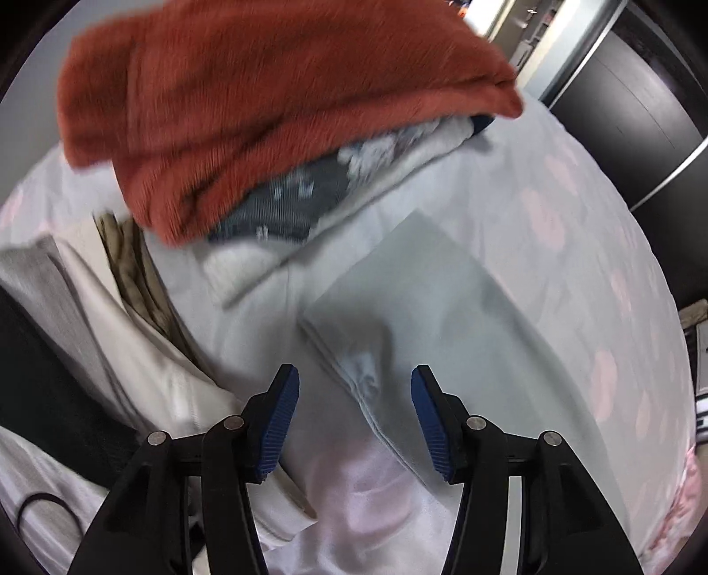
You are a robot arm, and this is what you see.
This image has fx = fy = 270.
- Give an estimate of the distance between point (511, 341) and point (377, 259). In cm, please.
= 10.1
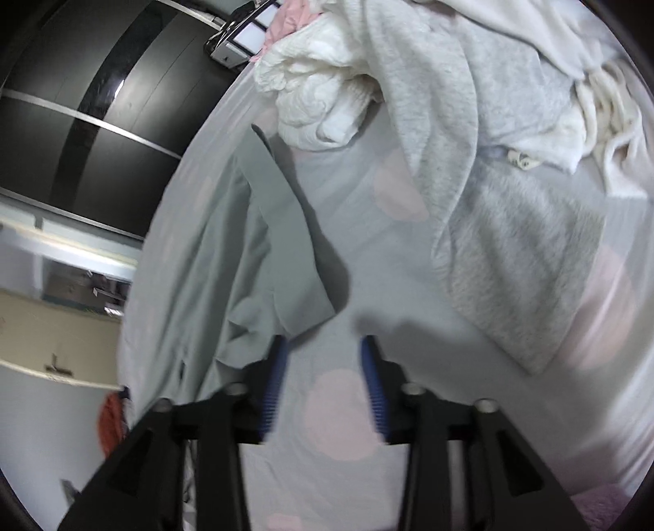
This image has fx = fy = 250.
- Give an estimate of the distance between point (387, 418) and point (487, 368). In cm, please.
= 8.5
